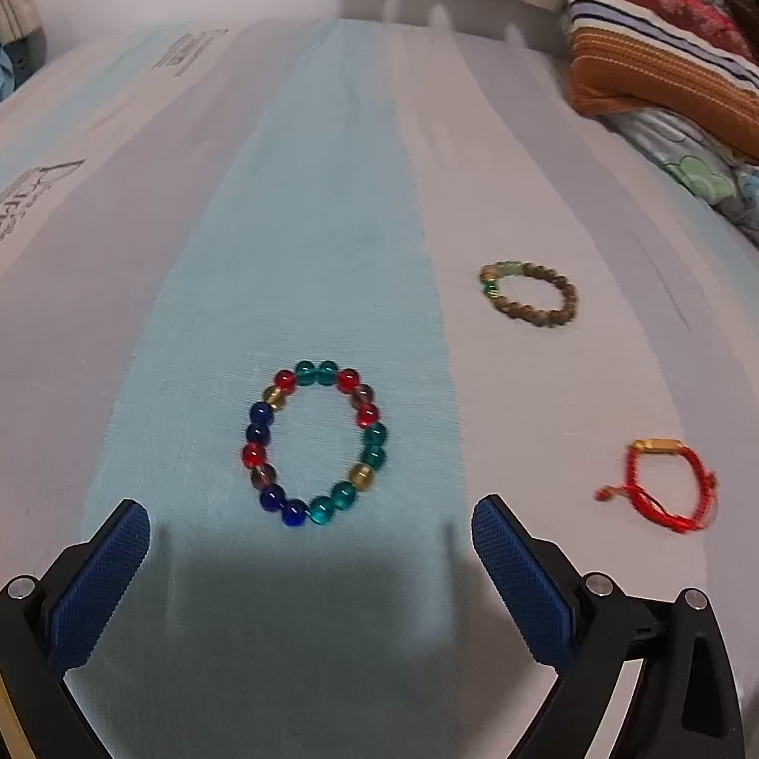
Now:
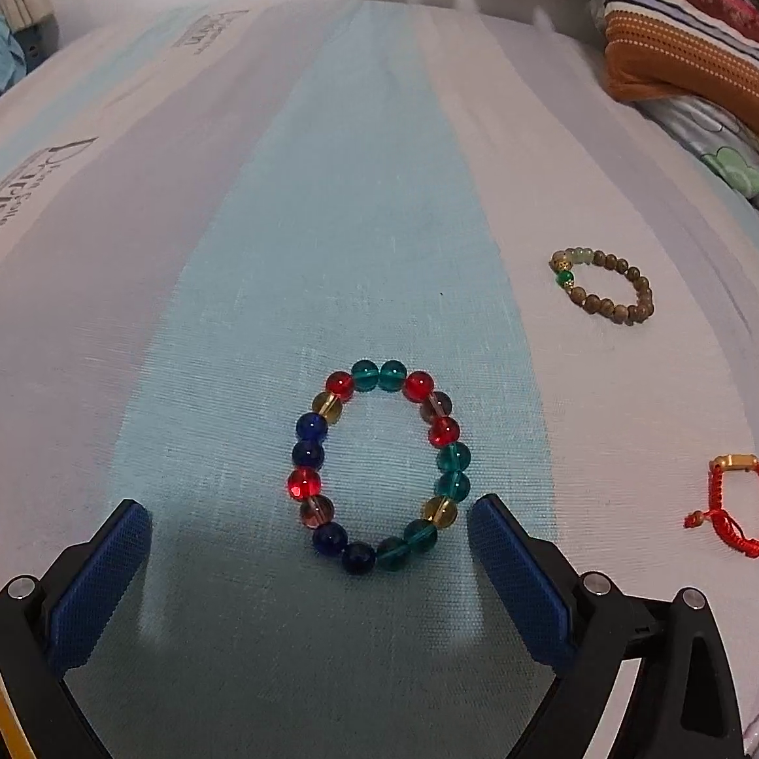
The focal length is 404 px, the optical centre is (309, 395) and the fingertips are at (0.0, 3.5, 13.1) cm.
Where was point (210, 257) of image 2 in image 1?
[183, 275]
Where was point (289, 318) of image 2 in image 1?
[247, 327]
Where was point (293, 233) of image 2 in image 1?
[254, 254]
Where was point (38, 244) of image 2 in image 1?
[35, 261]
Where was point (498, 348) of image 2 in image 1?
[420, 348]
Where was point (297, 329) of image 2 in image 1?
[252, 335]
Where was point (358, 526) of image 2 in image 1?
[294, 487]
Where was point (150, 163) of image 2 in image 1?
[133, 188]
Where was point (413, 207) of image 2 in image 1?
[359, 228]
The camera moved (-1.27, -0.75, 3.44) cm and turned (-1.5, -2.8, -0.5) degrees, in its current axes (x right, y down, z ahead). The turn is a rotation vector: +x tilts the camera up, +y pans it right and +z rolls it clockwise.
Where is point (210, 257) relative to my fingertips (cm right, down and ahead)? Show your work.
Match in image 1: (183, 275)
Lens distortion: small
Corrected for the turn = (183, 275) rotated by (1.5, 2.8, 0.5) degrees = (205, 264)
Disparity in y = 264 - 257 = 7 px, too small to triangulate
Estimated depth: about 17.5 cm
Right of the camera: about -4.6 cm
Down from the camera: about -6.4 cm
From the fingertips = (right, down, depth) - fingertips = (-4.6, -6.4, 17.5) - (0.0, 3.5, 13.1) = (-4.6, -9.9, 4.4) cm
Between the fingers? no
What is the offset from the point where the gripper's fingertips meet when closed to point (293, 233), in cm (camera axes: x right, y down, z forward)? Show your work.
Match in image 1: (254, 254)
Lens distortion: too large to triangulate
Estimated depth: about 18.1 cm
Right of the camera: about -0.7 cm
Down from the camera: about -7.7 cm
From the fingertips = (right, down, depth) - fingertips = (-0.7, -7.7, 18.1) - (0.0, 3.5, 13.1) = (-0.7, -11.2, 5.0) cm
Between the fingers? no
